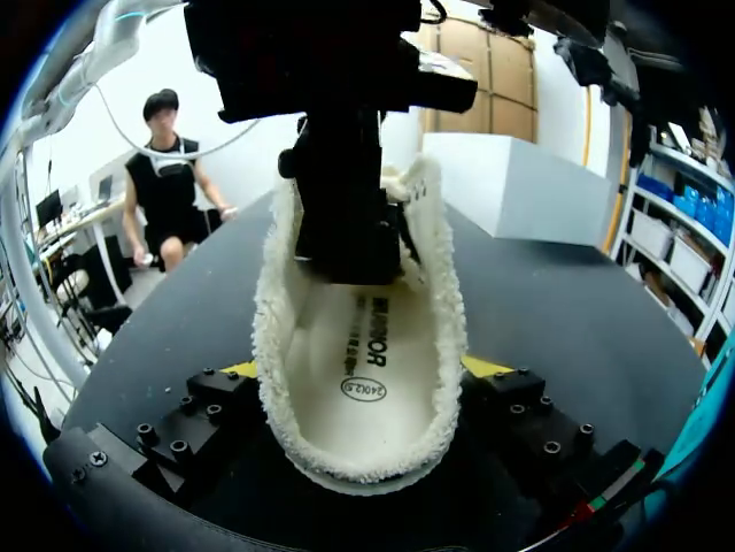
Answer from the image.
What is the true 3D distance from the insole near (356,355) to pixel (555,352)?
=> ~14.0 cm
What is the true 3D distance from pixel (446,120) to pixel (505,239)?
=> ~117.7 cm
What is the true 3D distance from pixel (481,109) to pixel (193,275)?
=> ~154.7 cm
What is the true 3D distance from pixel (341,475) to pixel (161,269)?
=> ~142.6 cm
Pixel (161,269) is less than 40 cm from camera, true? Write 1 for yes and 0 for no.
=> 0
Compare the depth of pixel (505,239) and the insole near (356,355); which is closer to the camera?
=> the insole near (356,355)
What is the distance between the camera and pixel (481,109)?
=> ~107.8 cm
More than 6 cm between the camera and pixel (555,352)? Write 1 for yes and 0 for no.
=> 1
